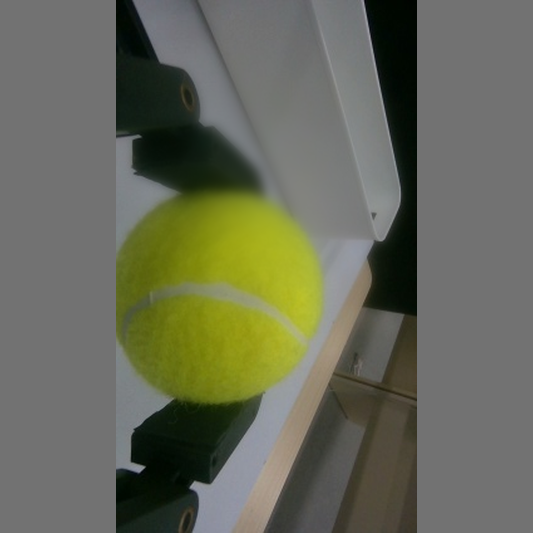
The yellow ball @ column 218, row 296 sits six centimetres from the camera.
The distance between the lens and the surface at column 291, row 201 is thirty centimetres.
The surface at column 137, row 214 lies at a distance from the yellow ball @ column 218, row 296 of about sixteen centimetres.
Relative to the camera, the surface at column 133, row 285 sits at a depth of seven centimetres.
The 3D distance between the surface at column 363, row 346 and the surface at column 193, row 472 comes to two hundred twenty-nine centimetres.
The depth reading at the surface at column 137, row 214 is nineteen centimetres.
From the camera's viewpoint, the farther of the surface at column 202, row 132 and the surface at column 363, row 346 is the surface at column 363, row 346.
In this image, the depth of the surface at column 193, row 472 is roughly seven centimetres.
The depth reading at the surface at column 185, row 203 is eight centimetres.
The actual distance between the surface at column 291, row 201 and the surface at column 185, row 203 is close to twenty-four centimetres.
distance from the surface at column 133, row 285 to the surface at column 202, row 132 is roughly four centimetres
